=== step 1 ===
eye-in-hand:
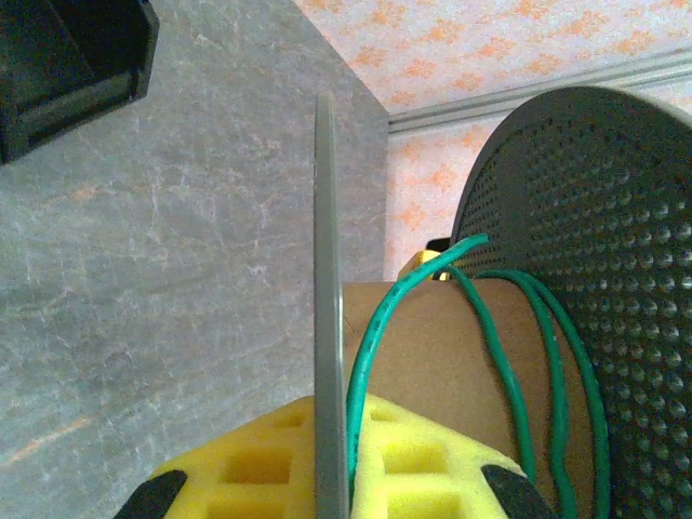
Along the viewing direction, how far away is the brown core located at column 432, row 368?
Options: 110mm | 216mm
110mm
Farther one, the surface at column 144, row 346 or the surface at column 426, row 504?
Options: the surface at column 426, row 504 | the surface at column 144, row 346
the surface at column 144, row 346
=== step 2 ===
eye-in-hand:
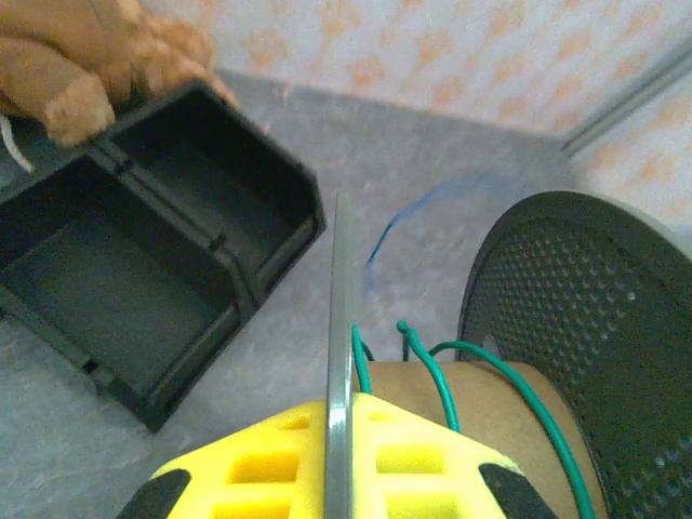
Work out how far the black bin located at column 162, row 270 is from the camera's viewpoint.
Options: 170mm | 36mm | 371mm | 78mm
371mm
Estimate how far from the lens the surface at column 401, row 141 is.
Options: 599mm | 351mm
599mm
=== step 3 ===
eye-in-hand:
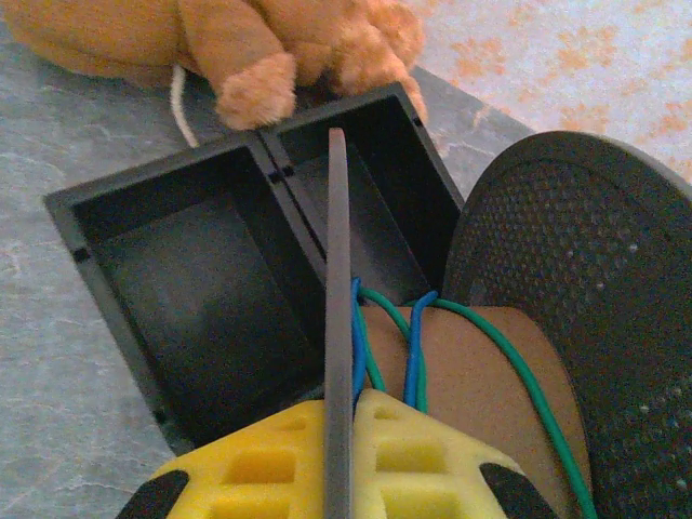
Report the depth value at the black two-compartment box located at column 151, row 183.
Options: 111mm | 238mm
238mm
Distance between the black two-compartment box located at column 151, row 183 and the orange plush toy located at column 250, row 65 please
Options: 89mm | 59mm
89mm
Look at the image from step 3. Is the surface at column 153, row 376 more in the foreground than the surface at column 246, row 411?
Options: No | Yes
Yes
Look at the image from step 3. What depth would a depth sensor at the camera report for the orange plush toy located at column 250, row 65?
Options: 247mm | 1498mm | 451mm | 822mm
247mm
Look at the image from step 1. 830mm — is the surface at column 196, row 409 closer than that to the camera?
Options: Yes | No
Yes
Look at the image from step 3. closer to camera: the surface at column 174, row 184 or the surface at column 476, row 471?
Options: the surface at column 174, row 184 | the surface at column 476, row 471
the surface at column 476, row 471
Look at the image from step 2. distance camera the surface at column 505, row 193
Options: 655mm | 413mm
655mm
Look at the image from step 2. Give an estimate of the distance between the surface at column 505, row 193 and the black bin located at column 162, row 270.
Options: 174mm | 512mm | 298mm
512mm
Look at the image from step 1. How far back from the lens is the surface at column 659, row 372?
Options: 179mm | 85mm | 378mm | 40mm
85mm
